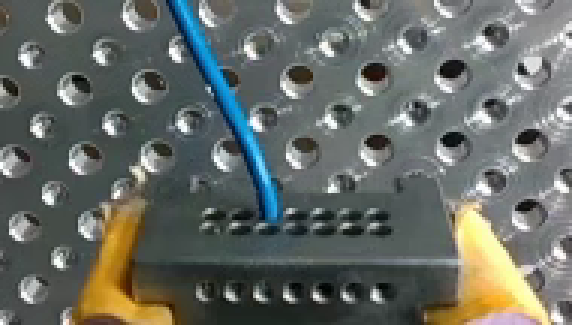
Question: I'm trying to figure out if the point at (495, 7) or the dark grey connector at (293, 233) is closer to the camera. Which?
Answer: The dark grey connector at (293, 233) is closer.

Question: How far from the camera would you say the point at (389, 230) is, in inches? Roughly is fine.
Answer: Approximately 5 in.

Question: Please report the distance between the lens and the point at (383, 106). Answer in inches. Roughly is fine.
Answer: 9 in or so.

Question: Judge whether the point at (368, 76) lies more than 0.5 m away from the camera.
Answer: No

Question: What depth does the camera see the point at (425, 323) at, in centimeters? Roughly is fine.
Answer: 11 cm.

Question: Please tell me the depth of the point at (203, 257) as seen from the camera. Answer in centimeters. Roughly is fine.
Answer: The depth is 11 cm.

